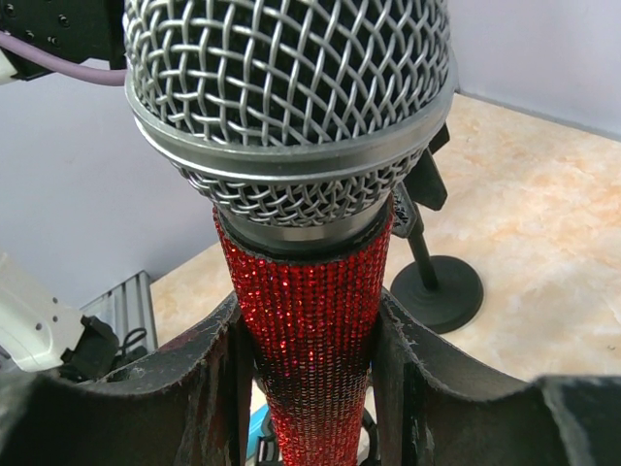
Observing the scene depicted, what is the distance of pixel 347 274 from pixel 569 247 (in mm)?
481

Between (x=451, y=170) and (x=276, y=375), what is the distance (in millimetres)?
611

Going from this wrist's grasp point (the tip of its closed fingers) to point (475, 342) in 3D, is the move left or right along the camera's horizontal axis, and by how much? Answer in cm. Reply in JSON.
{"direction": "right", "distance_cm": 17.3}

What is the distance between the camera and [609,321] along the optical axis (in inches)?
15.36

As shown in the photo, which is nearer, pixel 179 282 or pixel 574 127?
pixel 574 127

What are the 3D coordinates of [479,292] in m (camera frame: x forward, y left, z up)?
(0.466, -0.192, -0.067)

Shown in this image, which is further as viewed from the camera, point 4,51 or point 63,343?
point 63,343

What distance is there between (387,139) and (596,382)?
0.135 feet

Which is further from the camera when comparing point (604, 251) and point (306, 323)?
point (604, 251)

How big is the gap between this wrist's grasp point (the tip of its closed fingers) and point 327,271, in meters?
0.066

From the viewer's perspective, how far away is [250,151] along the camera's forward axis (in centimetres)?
6.1

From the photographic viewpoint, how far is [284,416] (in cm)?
13.5

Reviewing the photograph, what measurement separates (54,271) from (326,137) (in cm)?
83.2

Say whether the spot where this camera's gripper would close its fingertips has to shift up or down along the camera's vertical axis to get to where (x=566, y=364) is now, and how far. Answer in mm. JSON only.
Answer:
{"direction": "down", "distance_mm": 102}

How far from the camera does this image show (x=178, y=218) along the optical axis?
2.612 feet

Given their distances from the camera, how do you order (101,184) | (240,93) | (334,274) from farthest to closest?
(101,184) → (334,274) → (240,93)

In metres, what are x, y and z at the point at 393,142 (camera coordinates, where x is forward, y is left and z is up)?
(0.063, -0.013, 0.014)

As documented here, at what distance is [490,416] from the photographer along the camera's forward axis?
0.044 metres

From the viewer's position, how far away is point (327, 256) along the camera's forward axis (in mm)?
83

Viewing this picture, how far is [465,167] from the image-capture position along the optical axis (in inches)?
25.80

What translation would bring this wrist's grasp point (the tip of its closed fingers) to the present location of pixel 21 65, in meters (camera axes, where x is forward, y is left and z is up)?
(0.105, 0.173, 0.121)

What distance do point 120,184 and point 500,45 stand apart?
689mm

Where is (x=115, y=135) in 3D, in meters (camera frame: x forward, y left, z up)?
(0.689, 0.314, 0.158)

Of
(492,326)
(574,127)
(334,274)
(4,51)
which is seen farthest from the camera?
(574,127)

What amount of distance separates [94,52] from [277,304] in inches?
8.56

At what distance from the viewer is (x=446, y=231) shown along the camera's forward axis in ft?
1.862

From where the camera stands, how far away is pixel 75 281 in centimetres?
77.6
